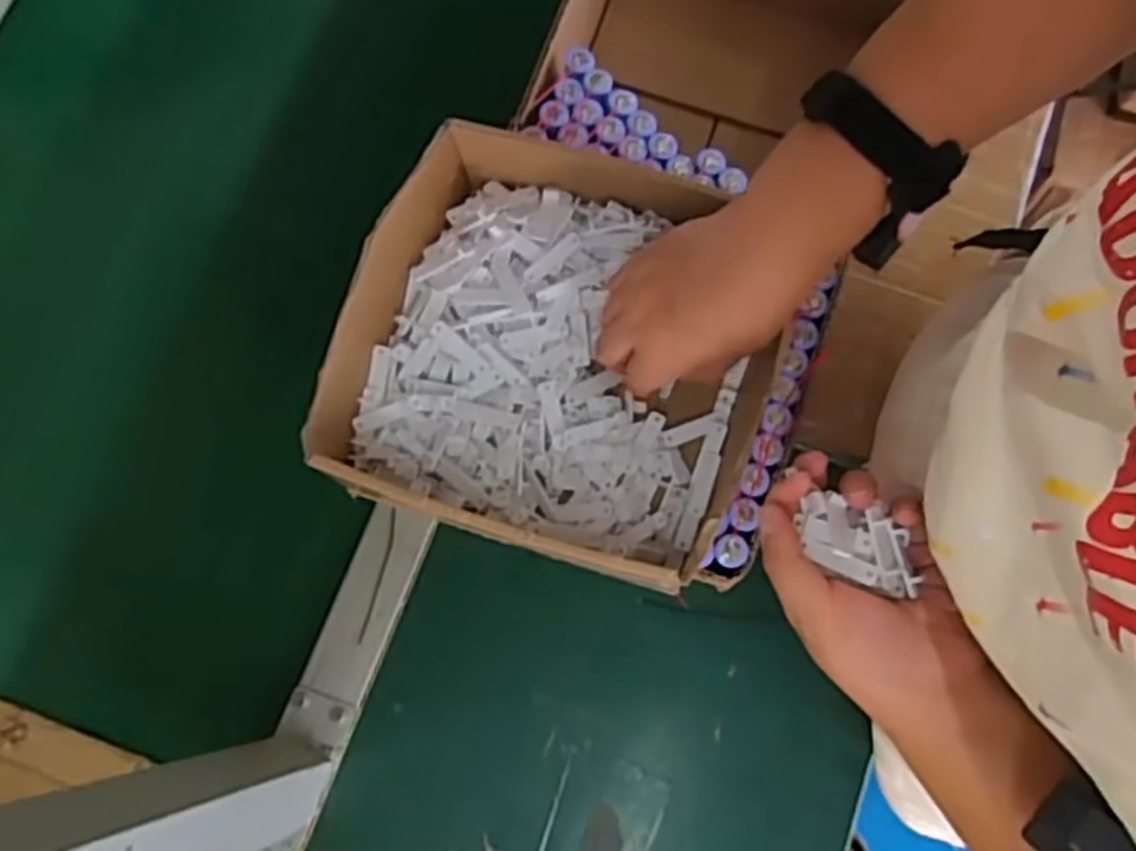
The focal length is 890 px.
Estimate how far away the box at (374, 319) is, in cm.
46.5
